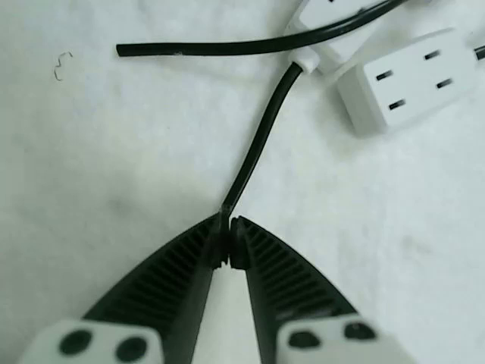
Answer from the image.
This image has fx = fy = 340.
<question>Edge to edge, how wide is the white plug at 388,91?</question>
<answer>2.6 centimeters</answer>
<question>Camera distance of the white plug at 388,91?</question>
<answer>12.7 centimeters</answer>
